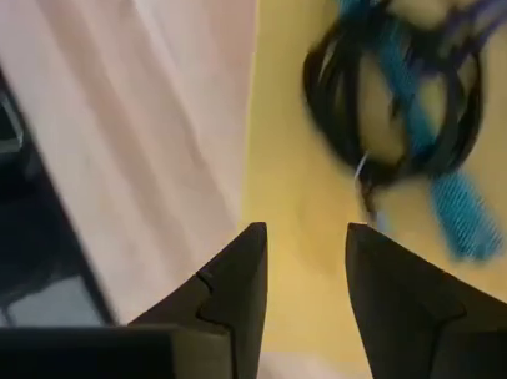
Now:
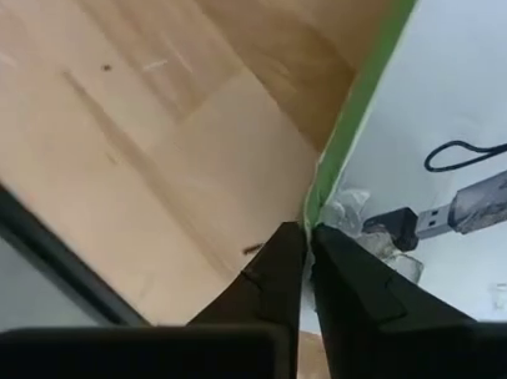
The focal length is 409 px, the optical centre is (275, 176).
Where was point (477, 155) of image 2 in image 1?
out of view
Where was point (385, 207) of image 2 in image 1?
out of view
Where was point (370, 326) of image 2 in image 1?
on the gripper
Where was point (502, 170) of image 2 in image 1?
out of view
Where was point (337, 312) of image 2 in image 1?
on the gripper
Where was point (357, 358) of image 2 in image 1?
on the gripper
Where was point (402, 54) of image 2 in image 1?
out of view
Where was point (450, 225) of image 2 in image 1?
out of view
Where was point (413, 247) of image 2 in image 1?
out of view
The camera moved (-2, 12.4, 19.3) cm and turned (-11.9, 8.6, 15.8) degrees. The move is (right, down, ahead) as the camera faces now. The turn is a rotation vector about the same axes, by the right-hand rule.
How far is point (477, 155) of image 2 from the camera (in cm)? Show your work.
Same point in image 1: out of view, so can't triangulate
Depth ≈ 10.9 cm
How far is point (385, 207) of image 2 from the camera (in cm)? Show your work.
Same point in image 1: out of view, so can't triangulate
Depth ≈ 11.4 cm
